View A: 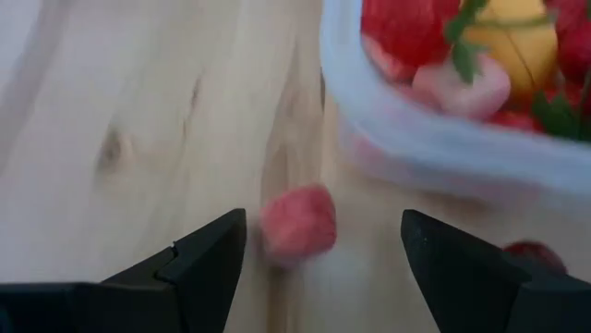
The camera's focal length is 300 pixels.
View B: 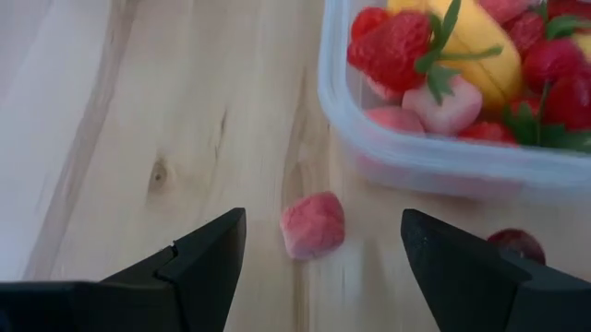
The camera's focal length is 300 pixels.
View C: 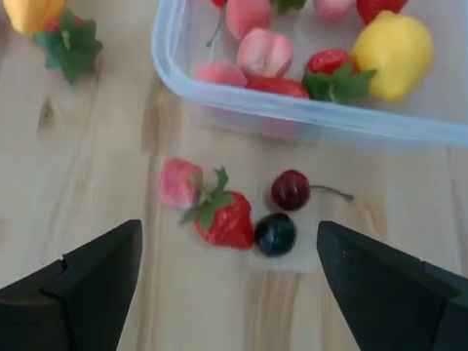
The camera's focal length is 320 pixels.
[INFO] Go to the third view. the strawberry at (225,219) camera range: 16 cm
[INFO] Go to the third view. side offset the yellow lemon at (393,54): 10 cm to the right
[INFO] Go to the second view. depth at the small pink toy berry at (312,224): 12 cm
